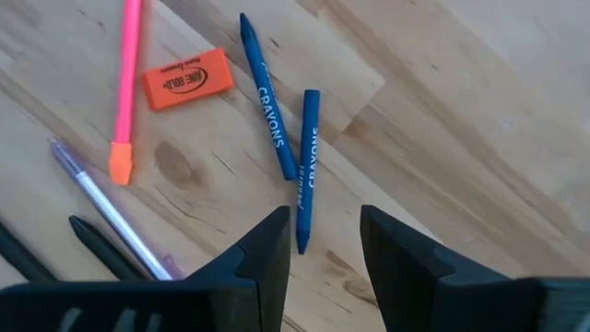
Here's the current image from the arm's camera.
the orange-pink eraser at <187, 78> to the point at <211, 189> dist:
6.2 cm
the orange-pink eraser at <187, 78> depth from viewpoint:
15.9 cm
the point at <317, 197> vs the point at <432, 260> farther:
the point at <317, 197>
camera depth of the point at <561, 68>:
14.7 cm
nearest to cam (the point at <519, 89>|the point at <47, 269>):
the point at <519, 89>
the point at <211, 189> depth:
17.1 cm
